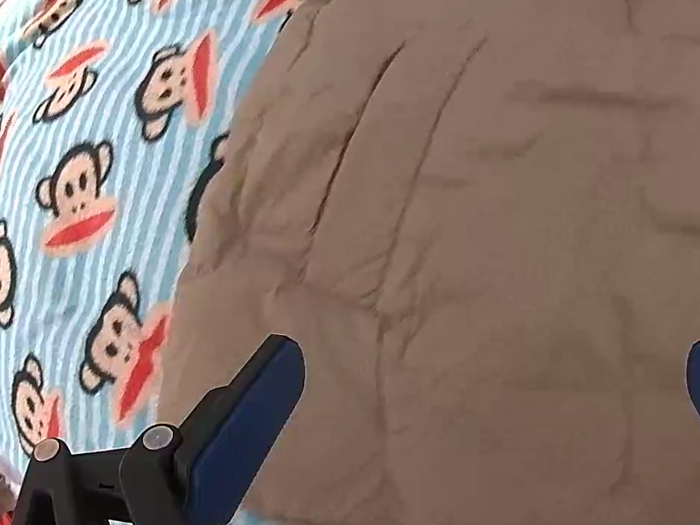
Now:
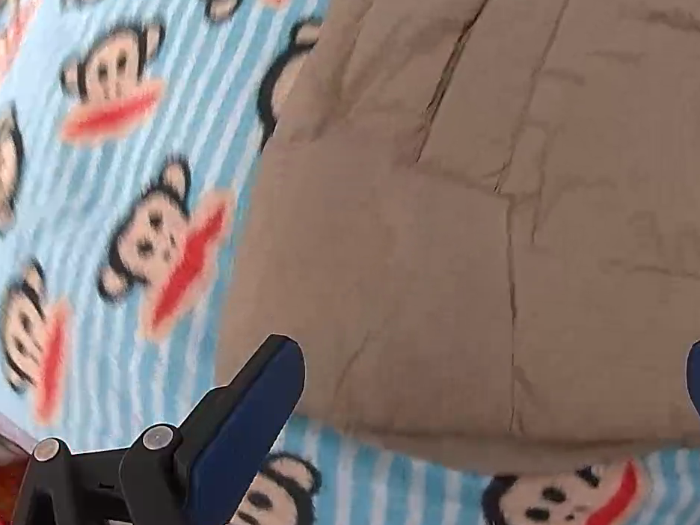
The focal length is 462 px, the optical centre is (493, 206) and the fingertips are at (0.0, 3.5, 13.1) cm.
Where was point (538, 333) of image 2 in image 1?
[407, 447]
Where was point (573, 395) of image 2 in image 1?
[440, 504]
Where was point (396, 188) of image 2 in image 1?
[284, 311]
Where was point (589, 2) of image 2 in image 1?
[476, 90]
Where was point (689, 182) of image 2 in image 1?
[575, 286]
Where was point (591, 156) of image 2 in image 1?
[465, 268]
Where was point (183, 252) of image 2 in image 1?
[138, 355]
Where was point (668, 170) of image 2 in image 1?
[550, 275]
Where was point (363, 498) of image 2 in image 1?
out of view
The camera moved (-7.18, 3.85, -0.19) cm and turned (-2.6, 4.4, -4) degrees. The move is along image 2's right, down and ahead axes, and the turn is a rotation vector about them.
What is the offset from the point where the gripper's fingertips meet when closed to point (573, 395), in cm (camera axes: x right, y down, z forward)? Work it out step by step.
Same point in image 1: (440, 504)
Lens distortion: too large to triangulate
Depth ≈ 16.4 cm
Right of the camera ≈ 3.0 cm
Down from the camera ≈ 7.2 cm
Offset = (right, down, depth) − fingertips = (3.0, 7.2, 16.4) − (0.0, 3.5, 13.1) = (3.0, 3.7, 3.3) cm
Would closing now pinch that exact spot? no
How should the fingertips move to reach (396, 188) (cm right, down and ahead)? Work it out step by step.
Same point in image 1: (284, 311)
Lens distortion: too large to triangulate
Depth ≈ 18.1 cm
Right of the camera = (x − centre x) × depth / focal length = (396 − 493) × 18.1 / 462 = -3.8 cm
Down from the camera = (y − centre y) × depth / focal length = (188 − 206) × 18.1 / 462 = -0.7 cm
Offset = (right, down, depth) − fingertips = (-3.8, -0.7, 18.1) − (0.0, 3.5, 13.1) = (-3.8, -4.2, 5.0) cm
Would closing now pinch that exact spot? no
